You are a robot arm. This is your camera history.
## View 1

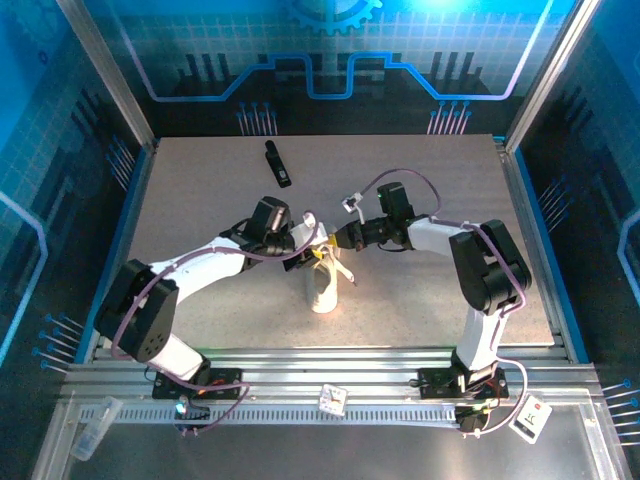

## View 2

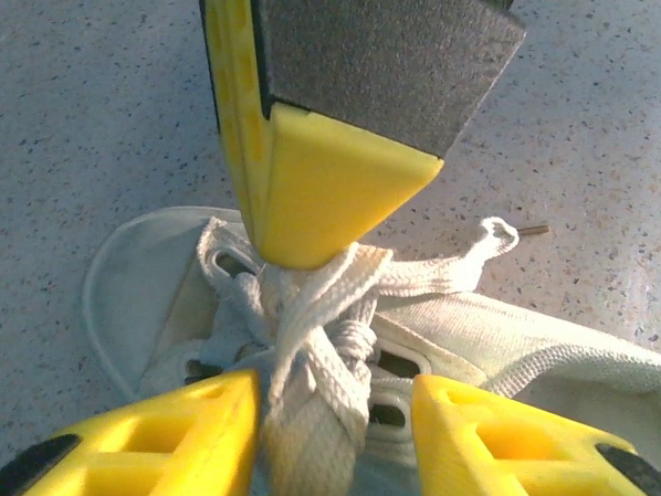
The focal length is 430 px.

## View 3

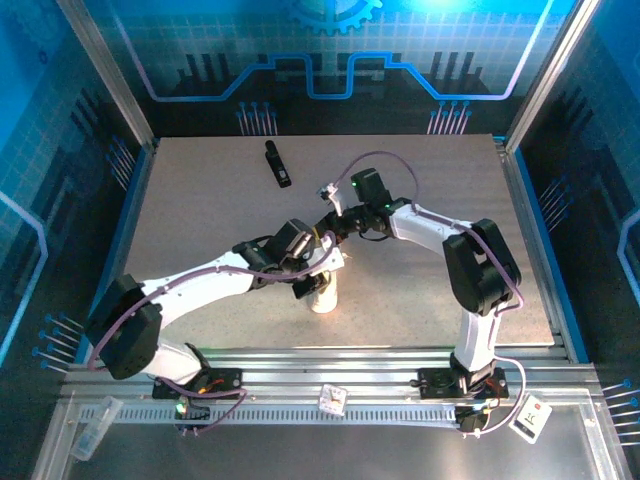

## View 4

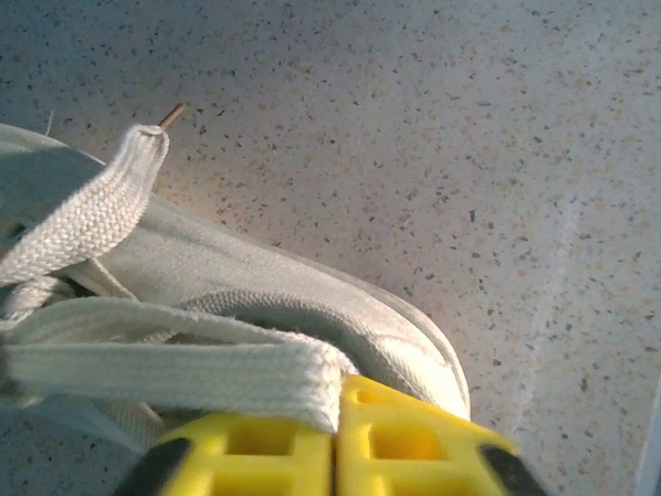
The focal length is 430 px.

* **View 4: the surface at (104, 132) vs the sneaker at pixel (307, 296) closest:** The sneaker at pixel (307, 296).
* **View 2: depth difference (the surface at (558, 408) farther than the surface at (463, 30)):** 86 mm.
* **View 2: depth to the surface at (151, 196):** 229 mm.
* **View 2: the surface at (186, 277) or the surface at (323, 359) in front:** The surface at (323, 359).
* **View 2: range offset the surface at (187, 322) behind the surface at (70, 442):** 88 mm.
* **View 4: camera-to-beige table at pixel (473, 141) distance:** 199 mm.
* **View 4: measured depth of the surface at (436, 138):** 199 mm.
